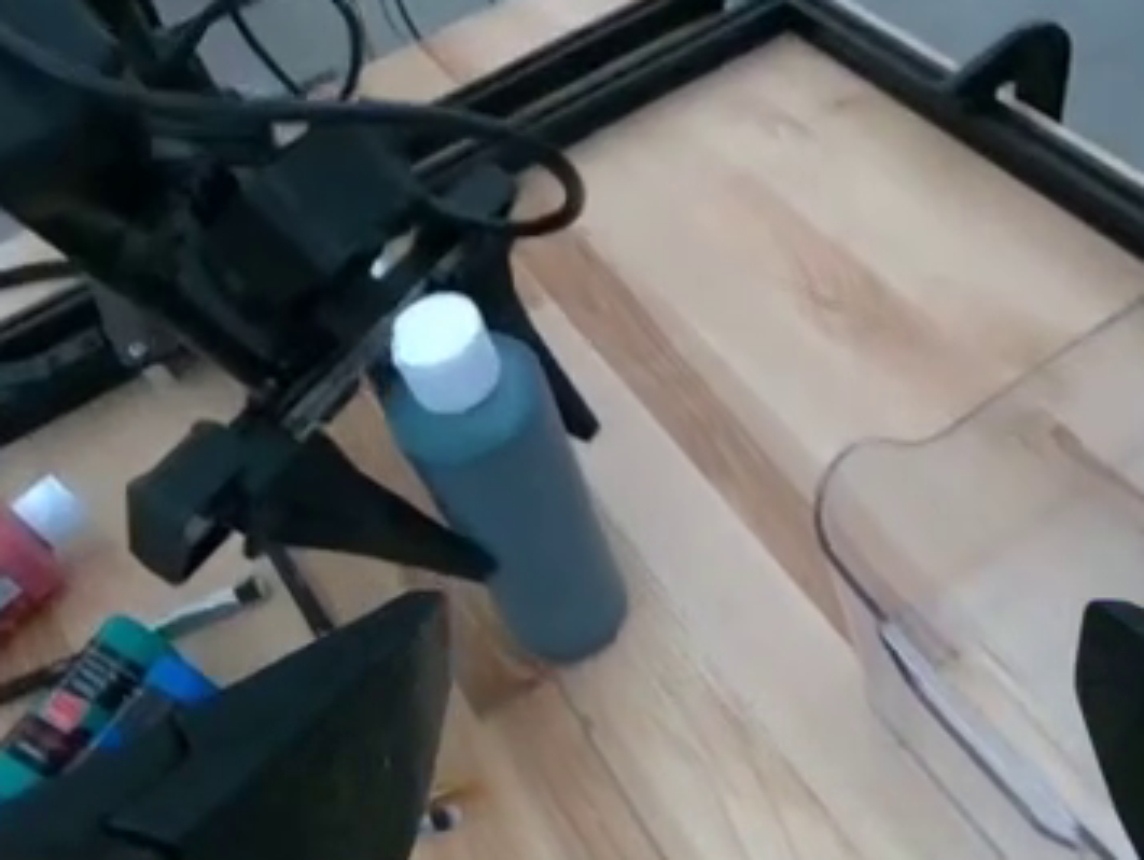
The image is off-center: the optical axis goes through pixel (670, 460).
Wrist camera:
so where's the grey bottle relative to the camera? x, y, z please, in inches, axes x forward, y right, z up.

(12.0, -2.3, 0.6)

